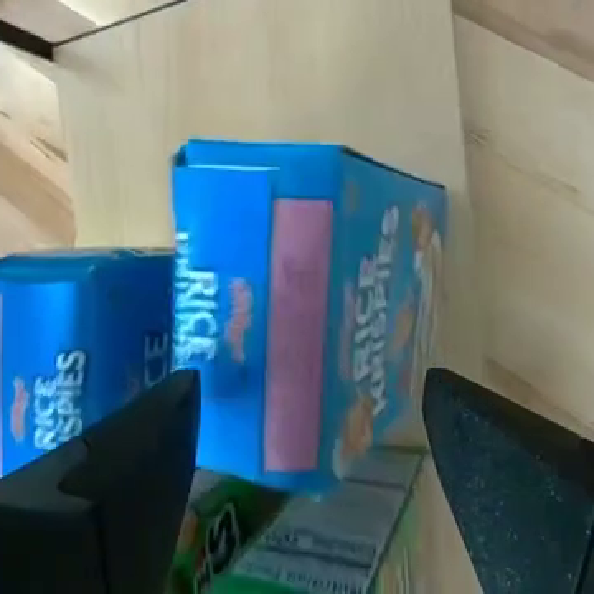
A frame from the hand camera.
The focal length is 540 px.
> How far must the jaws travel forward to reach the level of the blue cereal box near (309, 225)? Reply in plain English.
Along where the gripper points, the separation between its tips and the blue cereal box near (309, 225) is 0.9 cm.
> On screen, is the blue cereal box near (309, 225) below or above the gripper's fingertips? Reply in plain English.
In the 2D image, the blue cereal box near (309, 225) is above the gripper's fingertips.
